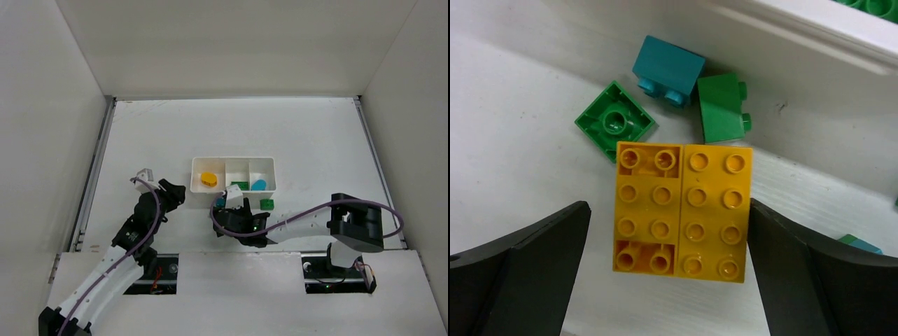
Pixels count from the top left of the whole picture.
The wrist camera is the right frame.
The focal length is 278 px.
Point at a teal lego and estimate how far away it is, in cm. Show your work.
Position in the image: (667, 70)
Endpoints: (636, 59), (695, 84)
Size in pixels = √((695 − 636)² + (84 − 59)²) = 64 px
Actual size ≈ 3.2 cm
Distance = focal length × actual size / size in pixels = 278 × 3.2 / 64 = 13.9 cm
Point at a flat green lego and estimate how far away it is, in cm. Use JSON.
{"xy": [616, 124], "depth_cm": 15.0}
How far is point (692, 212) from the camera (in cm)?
12.2
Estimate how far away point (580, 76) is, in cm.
16.9
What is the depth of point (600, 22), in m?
0.17
